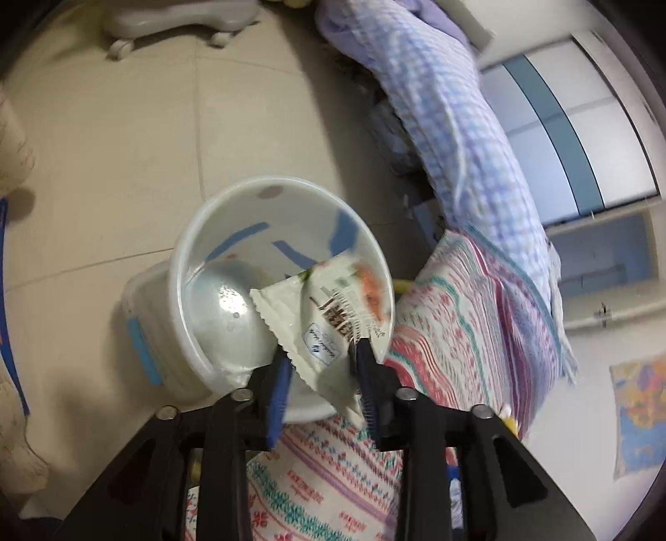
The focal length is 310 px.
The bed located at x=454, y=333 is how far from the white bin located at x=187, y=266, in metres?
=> 0.305 m
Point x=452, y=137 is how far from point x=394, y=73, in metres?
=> 0.255 m
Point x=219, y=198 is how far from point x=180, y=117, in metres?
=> 0.469 m
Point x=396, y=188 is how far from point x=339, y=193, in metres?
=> 0.294 m
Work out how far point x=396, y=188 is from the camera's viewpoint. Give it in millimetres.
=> 866 mm
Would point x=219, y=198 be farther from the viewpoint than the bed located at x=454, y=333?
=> no
